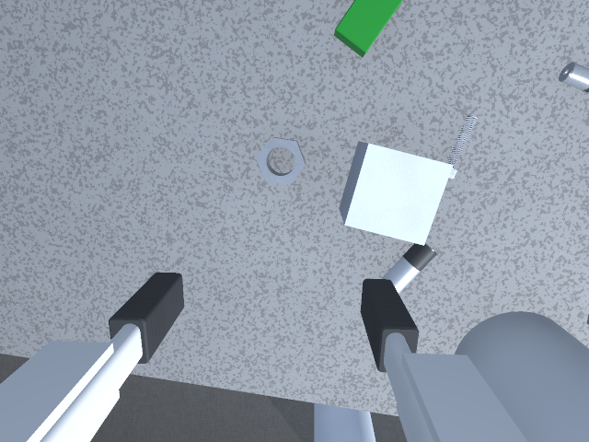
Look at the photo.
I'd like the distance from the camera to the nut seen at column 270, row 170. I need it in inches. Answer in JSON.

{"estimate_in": 8.3}

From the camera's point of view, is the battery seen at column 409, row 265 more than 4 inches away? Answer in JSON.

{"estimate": true}

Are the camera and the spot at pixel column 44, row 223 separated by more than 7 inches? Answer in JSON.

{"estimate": true}

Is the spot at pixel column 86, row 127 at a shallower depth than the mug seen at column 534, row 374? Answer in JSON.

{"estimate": false}

